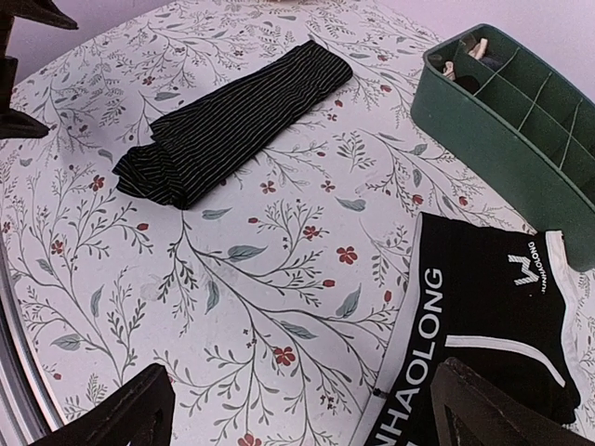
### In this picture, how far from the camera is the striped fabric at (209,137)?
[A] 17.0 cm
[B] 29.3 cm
[B] 29.3 cm

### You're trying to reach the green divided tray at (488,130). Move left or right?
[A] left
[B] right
[B] right

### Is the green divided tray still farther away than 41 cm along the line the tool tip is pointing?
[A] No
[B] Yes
[A] No

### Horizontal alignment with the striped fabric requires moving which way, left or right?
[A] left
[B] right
[A] left

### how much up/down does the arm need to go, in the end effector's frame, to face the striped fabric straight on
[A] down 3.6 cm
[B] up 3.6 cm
[B] up 3.6 cm

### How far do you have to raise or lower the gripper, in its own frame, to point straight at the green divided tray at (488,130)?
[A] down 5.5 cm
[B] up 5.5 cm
[B] up 5.5 cm

